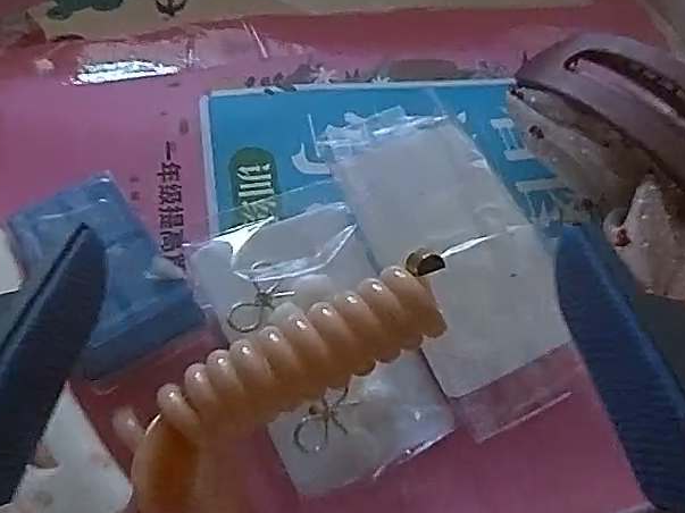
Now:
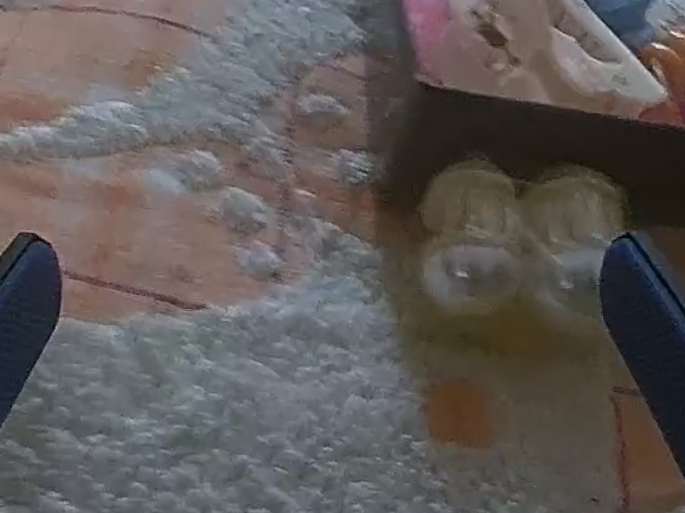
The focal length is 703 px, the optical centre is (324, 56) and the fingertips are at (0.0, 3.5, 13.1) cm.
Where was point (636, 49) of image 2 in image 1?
[135, 401]
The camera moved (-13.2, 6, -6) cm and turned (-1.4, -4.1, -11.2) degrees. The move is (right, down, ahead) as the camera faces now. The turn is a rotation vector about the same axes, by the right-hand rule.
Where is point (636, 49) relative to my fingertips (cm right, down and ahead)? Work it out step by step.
Match in image 1: (135, 401)
Lens distortion: too large to triangulate
Depth by eye: about 19.9 cm
Right of the camera: about 9.5 cm
Down from the camera: about -0.2 cm
From the fingertips = (right, down, depth) - fingertips = (9.5, -0.2, 19.9) - (0.0, 3.5, 13.1) = (9.5, -3.7, 6.8) cm
Between the fingers? no
